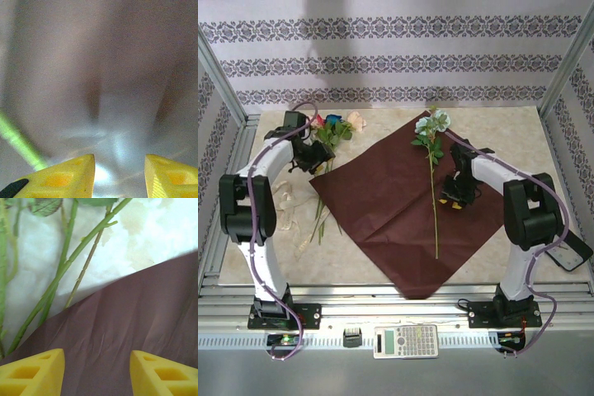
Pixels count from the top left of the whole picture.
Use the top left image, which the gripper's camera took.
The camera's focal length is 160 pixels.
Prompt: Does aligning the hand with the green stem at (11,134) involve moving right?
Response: No

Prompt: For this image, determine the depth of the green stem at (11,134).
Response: Approx. 12.4cm

